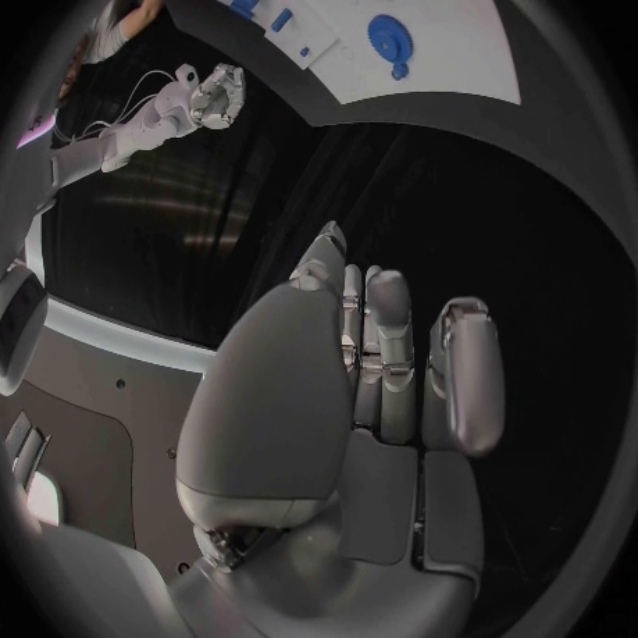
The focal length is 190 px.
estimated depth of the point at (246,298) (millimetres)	1215
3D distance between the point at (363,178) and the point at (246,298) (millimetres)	943
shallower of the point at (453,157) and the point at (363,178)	point at (453,157)
